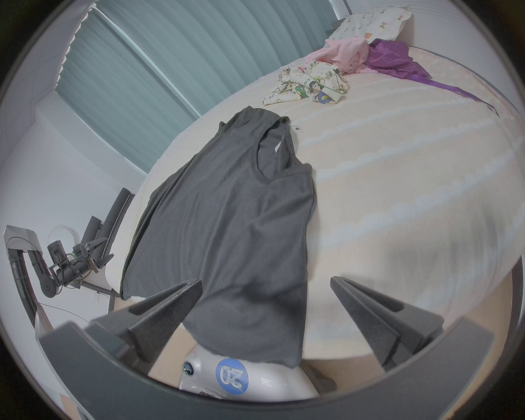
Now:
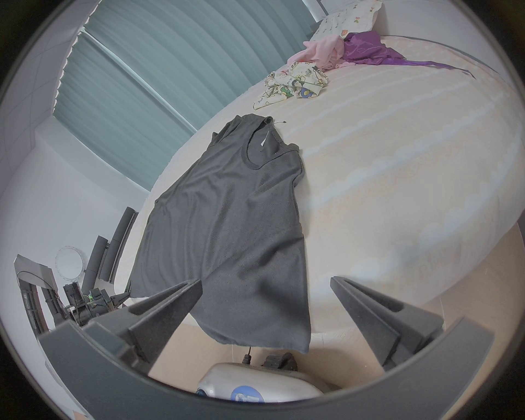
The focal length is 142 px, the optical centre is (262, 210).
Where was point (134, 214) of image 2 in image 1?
[129, 195]
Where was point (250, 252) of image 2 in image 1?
[251, 285]
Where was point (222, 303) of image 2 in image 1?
[219, 326]
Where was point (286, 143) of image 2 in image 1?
[299, 158]
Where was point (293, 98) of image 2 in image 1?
[308, 100]
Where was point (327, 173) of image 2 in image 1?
[341, 209]
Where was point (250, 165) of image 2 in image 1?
[259, 175]
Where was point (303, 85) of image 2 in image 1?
[321, 89]
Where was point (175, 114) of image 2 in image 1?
[179, 97]
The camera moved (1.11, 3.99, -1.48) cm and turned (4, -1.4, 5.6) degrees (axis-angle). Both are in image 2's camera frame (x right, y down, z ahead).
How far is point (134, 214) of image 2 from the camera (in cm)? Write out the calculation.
In image 1: (129, 195)
Lens distortion: too large to triangulate
Depth ≈ 180.7 cm
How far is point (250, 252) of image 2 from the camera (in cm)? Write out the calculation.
In image 1: (251, 285)
Lens distortion: too large to triangulate
Depth ≈ 13.6 cm
